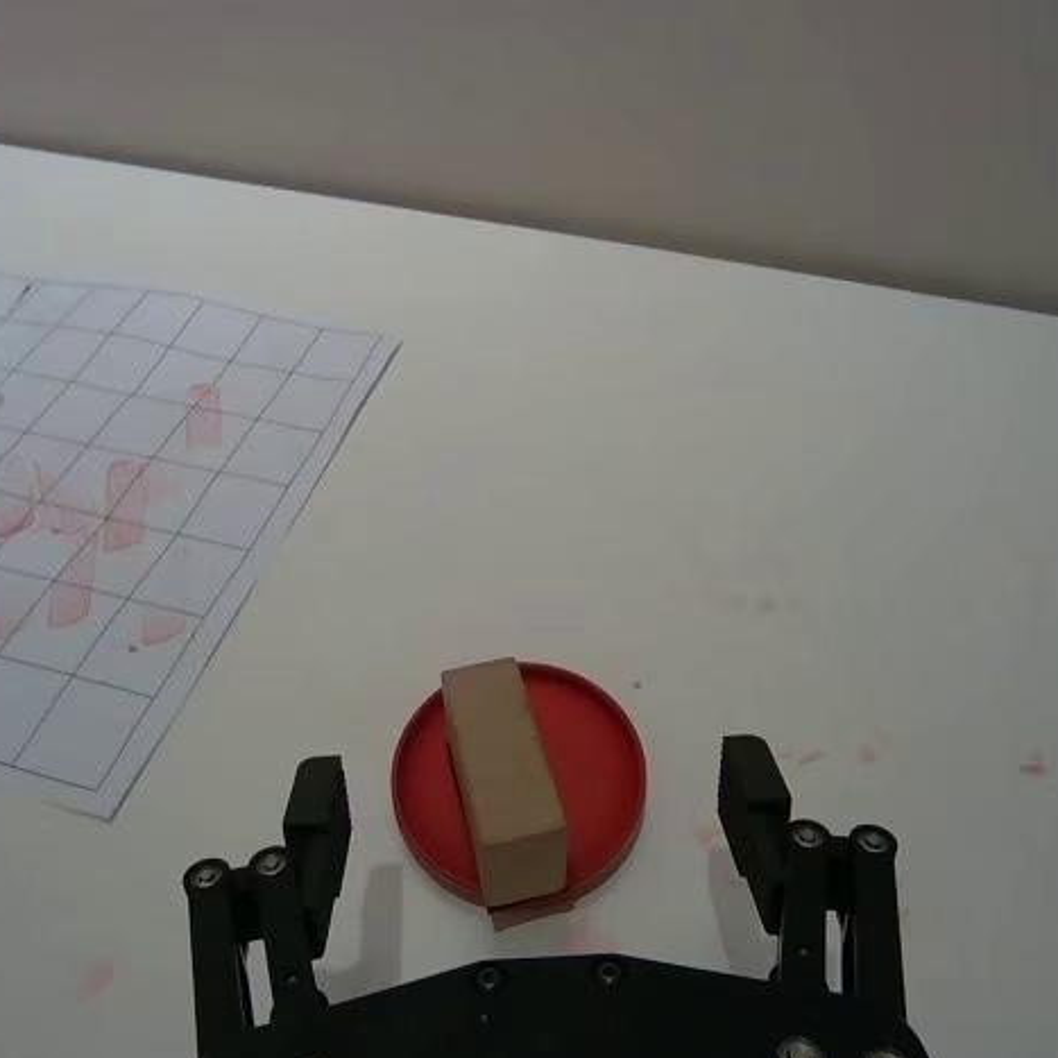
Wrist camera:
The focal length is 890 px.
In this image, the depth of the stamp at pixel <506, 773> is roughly 7.7 inches.
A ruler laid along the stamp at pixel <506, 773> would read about 2.1 inches.
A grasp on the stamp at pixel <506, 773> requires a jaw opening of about 0.8 inches.
